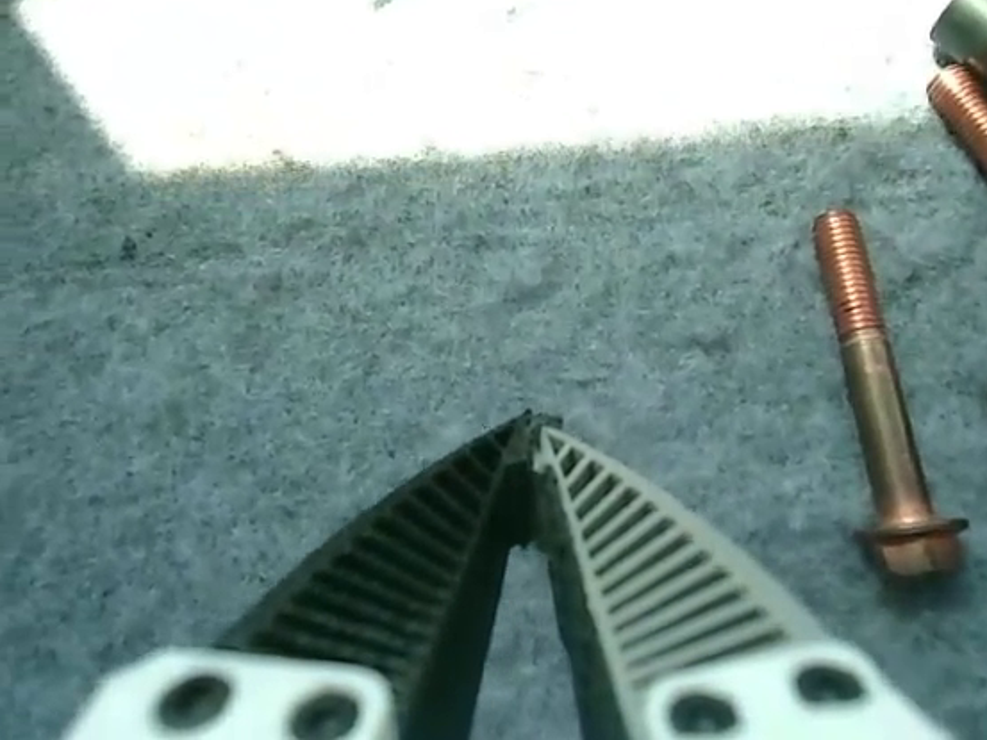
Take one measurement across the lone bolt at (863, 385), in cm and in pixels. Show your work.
True size ~ 6.6 cm
Opposite edges: (816, 251), (929, 572)
Size in pixels = sqrt((929 - 816)**2 + (572 - 251)**2) = 340 px
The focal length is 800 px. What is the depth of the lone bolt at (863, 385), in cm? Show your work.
Distance = focal length * true size / size in pixels = 800 * 6.6 / 340 = 15.5 cm
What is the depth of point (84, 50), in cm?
22.2
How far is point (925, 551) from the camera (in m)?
0.14
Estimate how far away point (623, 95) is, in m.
0.19
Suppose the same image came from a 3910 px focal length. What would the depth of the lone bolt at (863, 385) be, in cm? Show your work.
Distance = focal length * true size / size in pixels = 3910 * 6.6 / 340 = 75.9 cm
